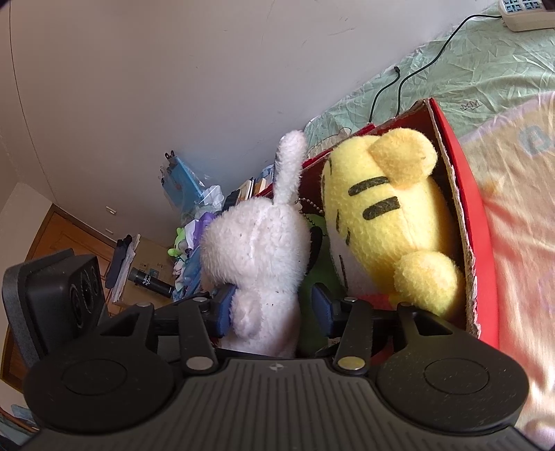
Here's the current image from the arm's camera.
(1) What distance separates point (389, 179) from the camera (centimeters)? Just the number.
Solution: 10.7
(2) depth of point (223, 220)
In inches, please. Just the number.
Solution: 5.6
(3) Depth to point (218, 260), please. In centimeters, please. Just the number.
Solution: 13.4
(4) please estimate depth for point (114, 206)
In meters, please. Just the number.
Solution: 1.433
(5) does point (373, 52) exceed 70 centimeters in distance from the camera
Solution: no
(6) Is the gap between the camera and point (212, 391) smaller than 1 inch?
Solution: no
